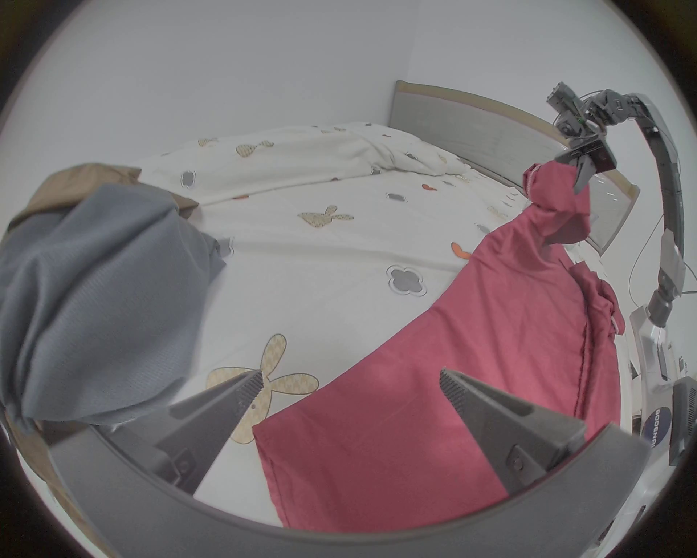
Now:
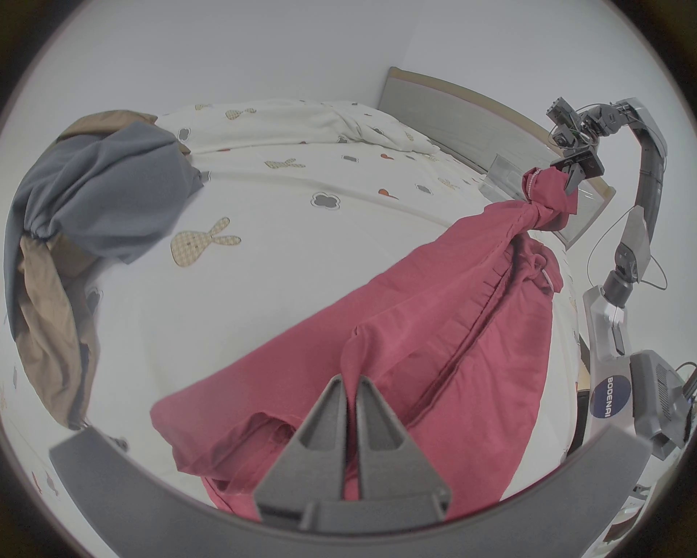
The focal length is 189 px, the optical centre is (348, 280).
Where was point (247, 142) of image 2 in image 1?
[268, 185]
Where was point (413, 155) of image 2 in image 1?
[448, 179]
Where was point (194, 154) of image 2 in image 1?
[203, 206]
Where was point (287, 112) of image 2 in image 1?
[310, 143]
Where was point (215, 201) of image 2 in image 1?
[251, 297]
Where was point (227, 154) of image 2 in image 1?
[246, 204]
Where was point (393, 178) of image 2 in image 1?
[453, 221]
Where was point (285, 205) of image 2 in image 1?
[358, 297]
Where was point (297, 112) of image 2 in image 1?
[323, 142]
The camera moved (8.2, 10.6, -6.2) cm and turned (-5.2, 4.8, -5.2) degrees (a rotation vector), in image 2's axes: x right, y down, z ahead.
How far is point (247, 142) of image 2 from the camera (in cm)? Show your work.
Match in image 1: (268, 185)
Lens distortion: too large to triangulate
Depth ~ 37.7 cm
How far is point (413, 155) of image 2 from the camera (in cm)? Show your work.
Match in image 1: (448, 179)
Lens distortion: too large to triangulate
Depth ~ 60.7 cm
